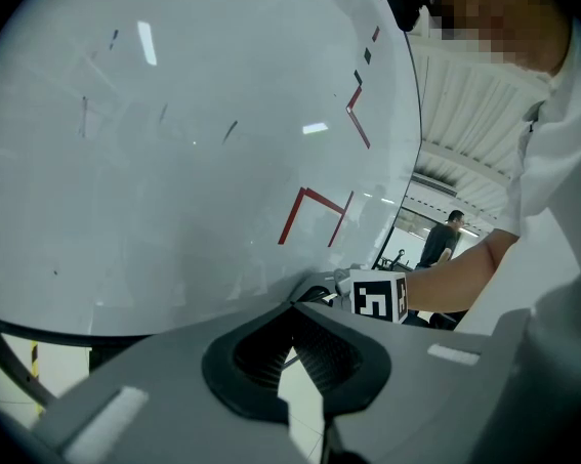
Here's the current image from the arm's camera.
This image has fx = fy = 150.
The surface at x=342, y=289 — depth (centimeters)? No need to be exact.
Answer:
around 21 centimeters
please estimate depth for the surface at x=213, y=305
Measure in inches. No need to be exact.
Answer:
around 7 inches
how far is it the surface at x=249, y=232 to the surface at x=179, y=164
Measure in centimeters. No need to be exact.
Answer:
around 9 centimeters
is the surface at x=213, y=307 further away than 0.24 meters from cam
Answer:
no
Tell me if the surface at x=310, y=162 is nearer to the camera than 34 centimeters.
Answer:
yes
